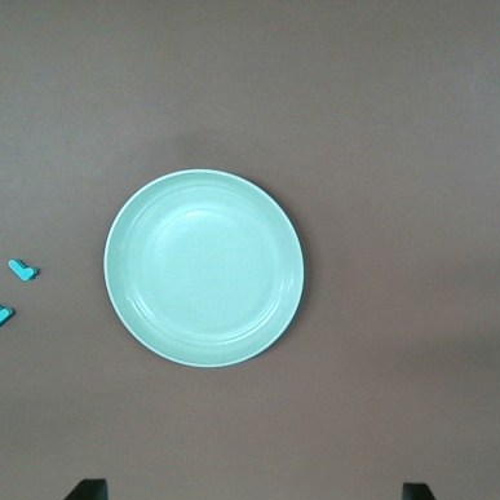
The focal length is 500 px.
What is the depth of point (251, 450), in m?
0.572
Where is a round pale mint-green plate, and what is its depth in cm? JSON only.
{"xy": [204, 261], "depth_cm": 51.6}
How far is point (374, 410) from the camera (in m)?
0.557
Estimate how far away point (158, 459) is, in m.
0.577
